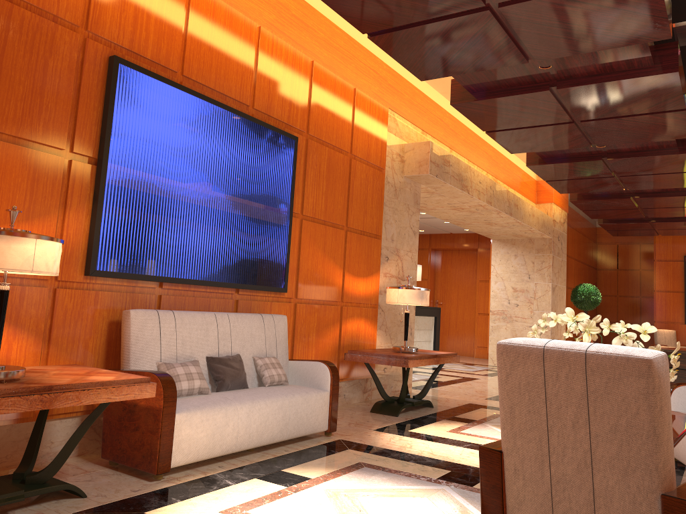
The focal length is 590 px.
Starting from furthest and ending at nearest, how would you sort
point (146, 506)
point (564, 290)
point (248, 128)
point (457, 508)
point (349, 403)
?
point (564, 290)
point (349, 403)
point (248, 128)
point (457, 508)
point (146, 506)

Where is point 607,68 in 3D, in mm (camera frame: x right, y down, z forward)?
(2453, -1530, 5510)

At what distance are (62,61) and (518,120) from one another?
4900 mm

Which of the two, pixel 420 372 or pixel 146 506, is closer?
pixel 146 506

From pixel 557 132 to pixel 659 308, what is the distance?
34.2 feet

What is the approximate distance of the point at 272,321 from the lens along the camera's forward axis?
4.87 meters

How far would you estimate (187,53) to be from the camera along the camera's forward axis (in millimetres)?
4498

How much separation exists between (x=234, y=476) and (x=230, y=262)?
1768 millimetres

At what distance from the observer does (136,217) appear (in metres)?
4.02

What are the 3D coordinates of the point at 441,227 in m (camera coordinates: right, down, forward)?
(2.21, -0.12, 13.34)

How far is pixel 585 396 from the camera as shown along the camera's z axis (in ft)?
5.95

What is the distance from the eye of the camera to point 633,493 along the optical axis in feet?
5.58

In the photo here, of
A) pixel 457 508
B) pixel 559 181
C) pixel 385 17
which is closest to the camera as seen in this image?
pixel 457 508

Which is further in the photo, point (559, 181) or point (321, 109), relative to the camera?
point (559, 181)

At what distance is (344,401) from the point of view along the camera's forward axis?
6314mm

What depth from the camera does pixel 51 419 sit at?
3596 millimetres

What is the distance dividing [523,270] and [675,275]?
5368mm

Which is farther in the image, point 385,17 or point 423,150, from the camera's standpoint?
point 423,150

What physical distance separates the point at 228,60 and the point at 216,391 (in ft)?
8.62

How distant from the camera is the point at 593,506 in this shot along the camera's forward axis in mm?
1799

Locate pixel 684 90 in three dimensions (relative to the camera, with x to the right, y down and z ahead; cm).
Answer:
(341, -143, 594)

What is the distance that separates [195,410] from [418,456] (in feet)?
5.52

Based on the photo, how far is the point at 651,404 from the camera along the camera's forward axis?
167 centimetres
